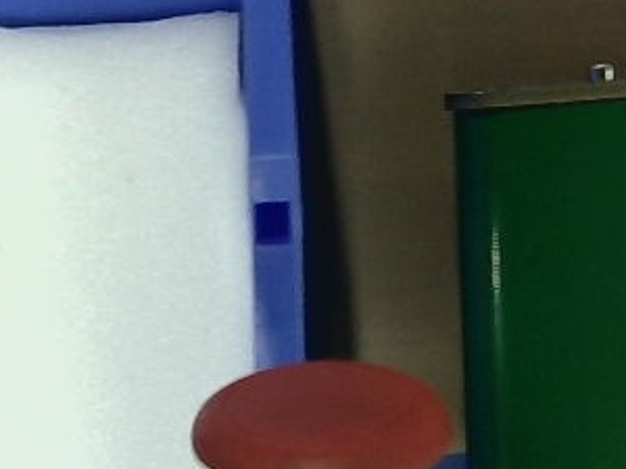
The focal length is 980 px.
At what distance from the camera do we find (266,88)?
9.80 inches

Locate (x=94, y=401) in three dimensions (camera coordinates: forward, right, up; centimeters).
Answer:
(35.0, -7.8, -6.0)

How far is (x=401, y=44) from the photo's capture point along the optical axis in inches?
14.31

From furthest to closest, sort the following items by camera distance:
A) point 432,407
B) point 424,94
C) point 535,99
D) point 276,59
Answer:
point 424,94
point 535,99
point 276,59
point 432,407

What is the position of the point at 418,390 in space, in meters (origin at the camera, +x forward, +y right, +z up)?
(0.159, 0.017, -0.025)

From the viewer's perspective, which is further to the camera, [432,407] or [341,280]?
[341,280]

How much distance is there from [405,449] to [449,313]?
0.242m

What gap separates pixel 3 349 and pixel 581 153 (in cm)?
20.9

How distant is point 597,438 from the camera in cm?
32.0

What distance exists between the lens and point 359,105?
0.367 meters

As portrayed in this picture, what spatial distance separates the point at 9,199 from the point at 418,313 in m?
0.160

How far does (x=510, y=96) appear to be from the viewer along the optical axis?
307 millimetres

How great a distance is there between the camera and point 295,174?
0.239 m

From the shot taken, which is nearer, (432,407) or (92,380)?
(432,407)

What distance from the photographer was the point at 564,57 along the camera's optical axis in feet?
1.200

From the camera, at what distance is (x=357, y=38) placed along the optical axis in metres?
0.363

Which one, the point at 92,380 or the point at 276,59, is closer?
the point at 276,59

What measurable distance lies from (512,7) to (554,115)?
72 mm

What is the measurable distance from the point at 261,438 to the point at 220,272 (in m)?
0.199

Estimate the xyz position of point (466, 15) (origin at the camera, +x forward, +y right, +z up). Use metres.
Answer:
(0.362, 0.057, 0.082)

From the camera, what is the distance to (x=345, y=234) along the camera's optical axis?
377mm

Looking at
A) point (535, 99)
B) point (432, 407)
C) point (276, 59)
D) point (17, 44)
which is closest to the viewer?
point (432, 407)

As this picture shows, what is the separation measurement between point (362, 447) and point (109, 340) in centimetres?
21.8
